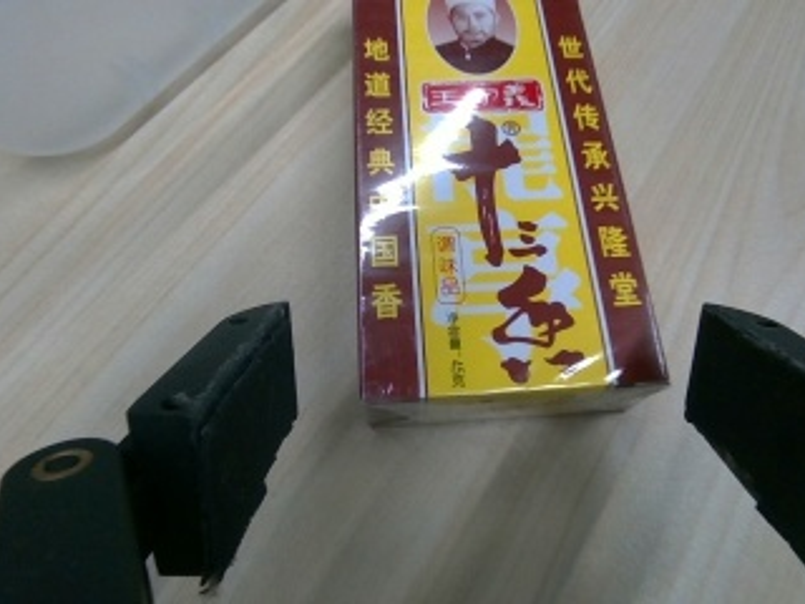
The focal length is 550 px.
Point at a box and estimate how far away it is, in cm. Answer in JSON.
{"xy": [509, 323], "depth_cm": 10.5}
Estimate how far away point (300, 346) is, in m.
0.127
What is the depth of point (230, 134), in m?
0.147
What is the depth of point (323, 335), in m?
0.128
